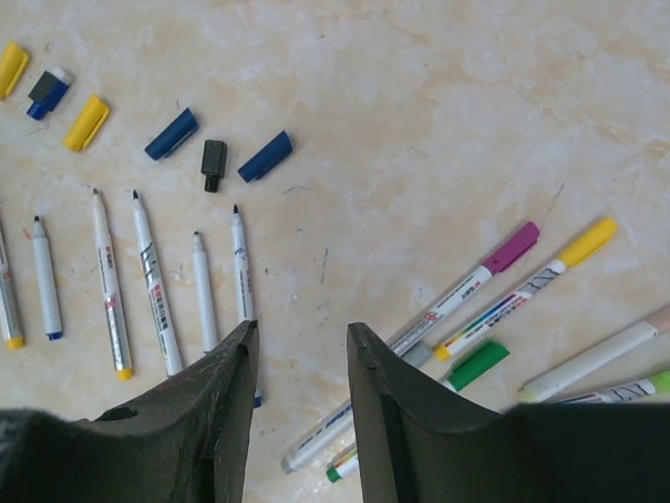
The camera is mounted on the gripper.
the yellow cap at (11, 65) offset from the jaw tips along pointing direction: 224 mm
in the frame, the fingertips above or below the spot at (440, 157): below
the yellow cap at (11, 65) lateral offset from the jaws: left: 210 mm
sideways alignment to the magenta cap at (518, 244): right: 135 mm
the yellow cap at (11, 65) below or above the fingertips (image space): above
